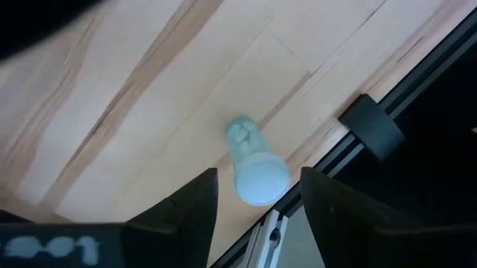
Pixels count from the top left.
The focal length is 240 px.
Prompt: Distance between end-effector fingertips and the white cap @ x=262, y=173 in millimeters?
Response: 13 mm.

